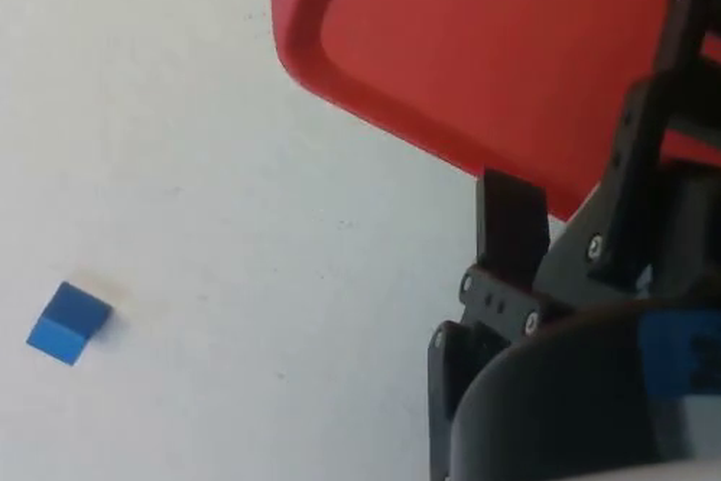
Tell me the actual length of the block near 75,314.
A: 0.027 m
B: 0.044 m
B
How far away does the block near 75,314 sit from the point where this was shot?
A: 0.507 m
B: 0.234 m
A
From this photo, how wide is the block near 75,314?
0.029 m
